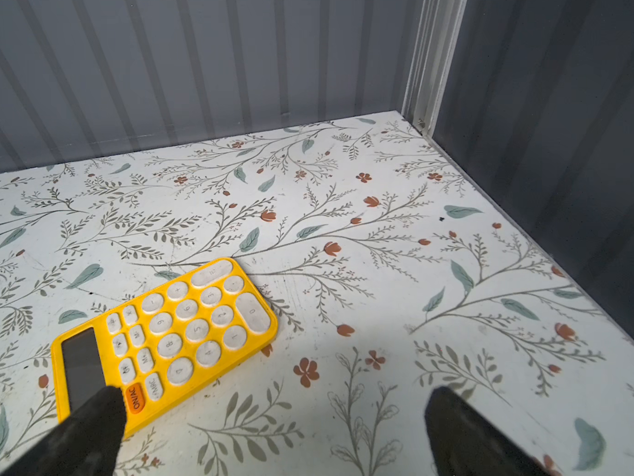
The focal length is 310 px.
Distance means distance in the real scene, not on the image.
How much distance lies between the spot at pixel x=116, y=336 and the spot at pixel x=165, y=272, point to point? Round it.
Roughly 3 inches
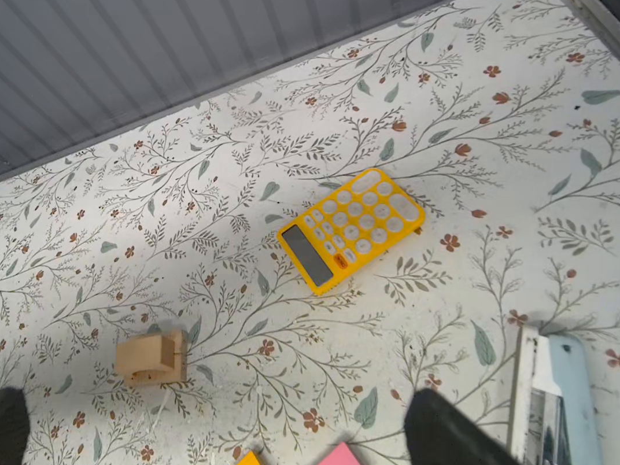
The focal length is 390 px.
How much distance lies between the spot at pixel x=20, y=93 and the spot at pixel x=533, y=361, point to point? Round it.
Roughly 30 inches
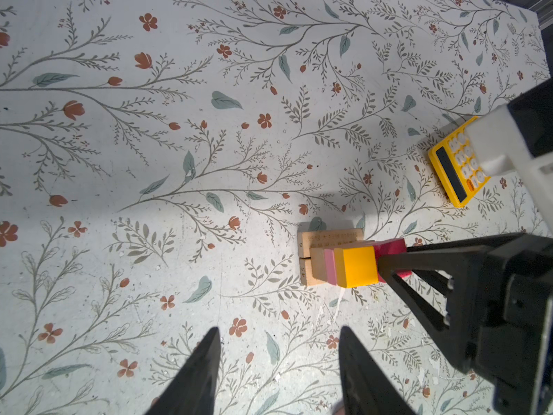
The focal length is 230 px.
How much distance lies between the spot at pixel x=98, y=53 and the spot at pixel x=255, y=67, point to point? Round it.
Roughly 6 inches
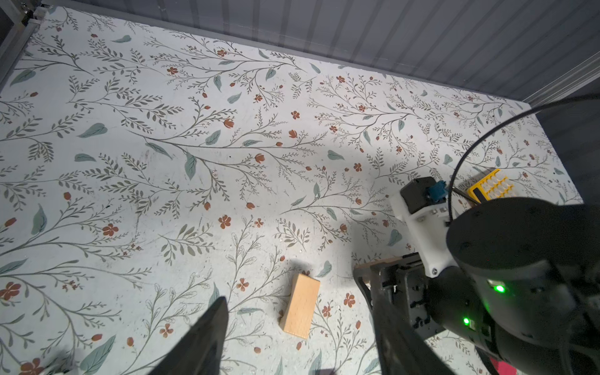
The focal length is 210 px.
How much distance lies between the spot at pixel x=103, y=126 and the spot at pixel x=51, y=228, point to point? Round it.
Roughly 5 inches
